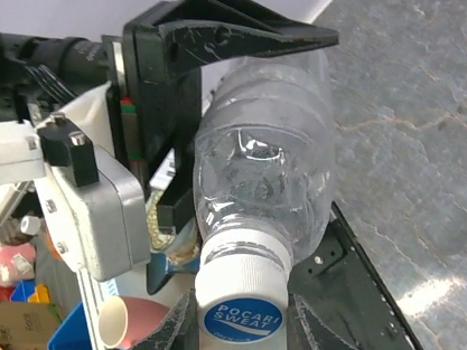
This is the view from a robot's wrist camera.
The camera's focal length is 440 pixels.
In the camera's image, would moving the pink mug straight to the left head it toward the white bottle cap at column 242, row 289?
no
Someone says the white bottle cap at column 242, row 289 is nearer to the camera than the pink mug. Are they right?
yes
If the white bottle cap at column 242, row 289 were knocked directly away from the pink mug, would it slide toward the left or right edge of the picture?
right
